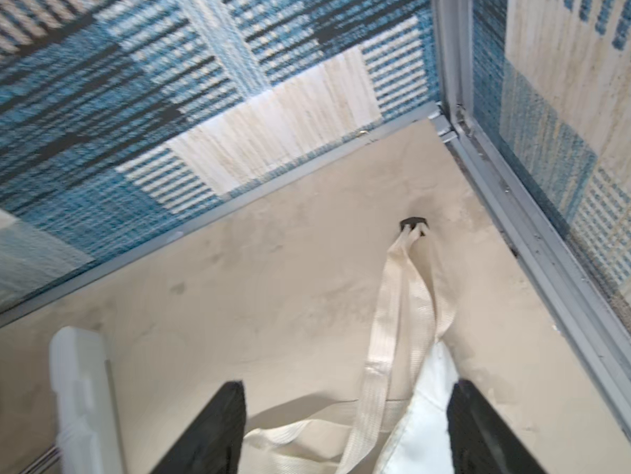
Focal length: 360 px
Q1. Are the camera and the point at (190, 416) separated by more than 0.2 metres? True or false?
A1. True

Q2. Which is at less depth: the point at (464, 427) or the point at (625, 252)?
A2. point at (464, 427)

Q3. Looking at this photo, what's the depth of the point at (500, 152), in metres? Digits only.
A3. 0.427

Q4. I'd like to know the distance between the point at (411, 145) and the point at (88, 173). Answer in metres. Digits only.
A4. 0.397

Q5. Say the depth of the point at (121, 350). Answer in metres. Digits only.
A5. 0.470

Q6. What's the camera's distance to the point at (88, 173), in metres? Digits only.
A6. 0.453

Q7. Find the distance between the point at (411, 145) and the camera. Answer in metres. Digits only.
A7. 0.431

